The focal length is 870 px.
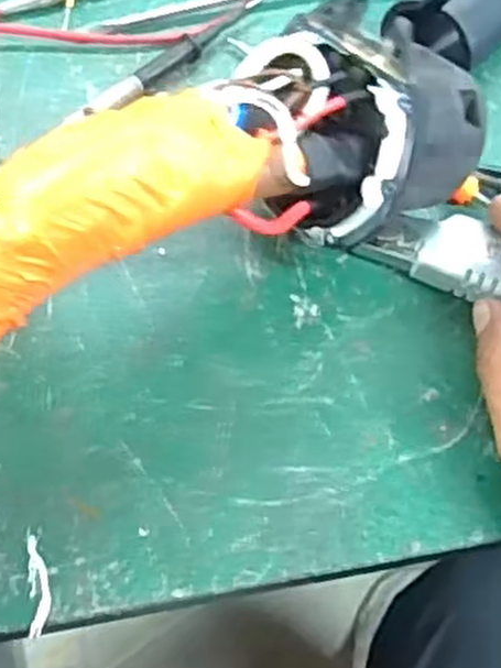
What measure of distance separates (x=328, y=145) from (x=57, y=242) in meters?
0.098

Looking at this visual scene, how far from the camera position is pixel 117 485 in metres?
0.297

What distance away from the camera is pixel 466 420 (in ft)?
1.046

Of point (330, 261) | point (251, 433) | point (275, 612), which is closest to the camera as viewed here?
point (251, 433)

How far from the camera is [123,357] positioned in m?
0.317

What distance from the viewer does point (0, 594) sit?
27.7 centimetres

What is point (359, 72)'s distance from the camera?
29.1 cm

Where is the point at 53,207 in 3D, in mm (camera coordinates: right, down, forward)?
(-52, -34, 227)

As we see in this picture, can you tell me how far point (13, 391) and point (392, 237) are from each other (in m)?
0.153

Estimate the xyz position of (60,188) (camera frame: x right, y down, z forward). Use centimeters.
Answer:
(-5.1, -3.9, 22.7)

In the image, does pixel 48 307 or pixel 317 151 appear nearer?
pixel 317 151

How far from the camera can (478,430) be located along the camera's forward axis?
0.318 m

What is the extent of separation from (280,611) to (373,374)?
0.798 metres

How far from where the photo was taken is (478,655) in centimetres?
53.0

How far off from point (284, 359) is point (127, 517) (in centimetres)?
8.1

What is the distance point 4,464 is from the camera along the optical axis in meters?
0.295

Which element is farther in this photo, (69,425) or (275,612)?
(275,612)

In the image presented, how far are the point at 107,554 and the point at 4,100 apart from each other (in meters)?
0.195

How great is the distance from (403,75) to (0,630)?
0.215 meters

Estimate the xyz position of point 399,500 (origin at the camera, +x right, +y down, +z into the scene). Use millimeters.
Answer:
(50, 56, 306)

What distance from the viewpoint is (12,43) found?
375 millimetres

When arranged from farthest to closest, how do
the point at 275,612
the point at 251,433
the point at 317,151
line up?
the point at 275,612
the point at 251,433
the point at 317,151

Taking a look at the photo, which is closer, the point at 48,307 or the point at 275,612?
the point at 48,307
